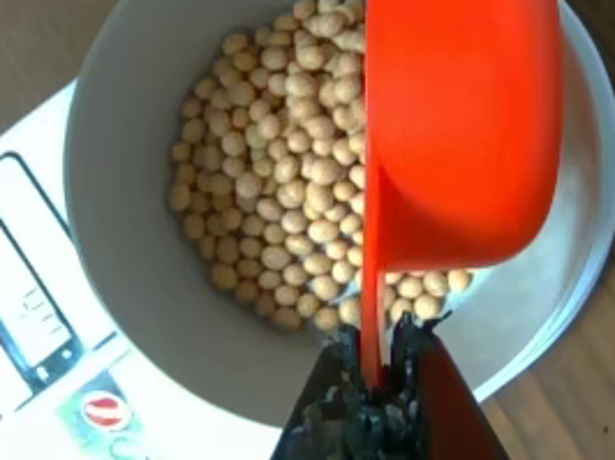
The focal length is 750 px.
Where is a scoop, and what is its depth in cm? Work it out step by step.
Position in the image: (463, 70)
Opposite edges: (369, 148), (558, 151)
Span in the image = √((558 − 369)² + (151 − 148)²) = 189 px
Physical span ≈ 2.8 cm
Depth = focal length × physical span ÷ span in the image = 750 × 2.8 ÷ 189 = 11.1 cm
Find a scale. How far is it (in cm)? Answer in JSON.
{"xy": [144, 458], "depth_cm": 22.4}
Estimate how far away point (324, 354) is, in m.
0.093
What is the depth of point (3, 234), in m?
0.235
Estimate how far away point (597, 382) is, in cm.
23.4
